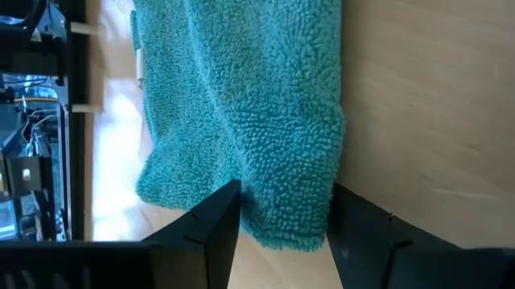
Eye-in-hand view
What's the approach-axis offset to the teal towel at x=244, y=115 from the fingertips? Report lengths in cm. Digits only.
1.2
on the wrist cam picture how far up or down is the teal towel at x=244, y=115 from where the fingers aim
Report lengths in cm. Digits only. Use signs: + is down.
-3.0
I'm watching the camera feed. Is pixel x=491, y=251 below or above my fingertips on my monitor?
below
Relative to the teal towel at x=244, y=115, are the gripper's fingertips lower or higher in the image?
lower
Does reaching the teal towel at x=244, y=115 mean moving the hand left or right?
left
